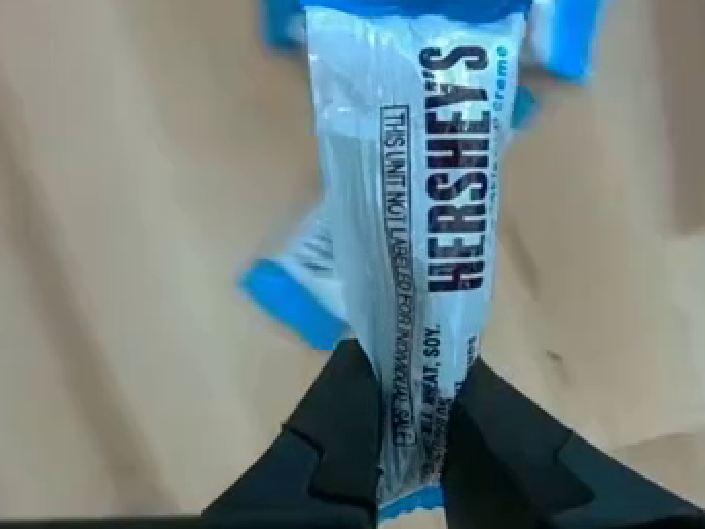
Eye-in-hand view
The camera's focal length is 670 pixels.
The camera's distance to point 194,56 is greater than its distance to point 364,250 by 118 mm.
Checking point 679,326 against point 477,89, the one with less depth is point 477,89.
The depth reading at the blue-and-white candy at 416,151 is 80 mm.
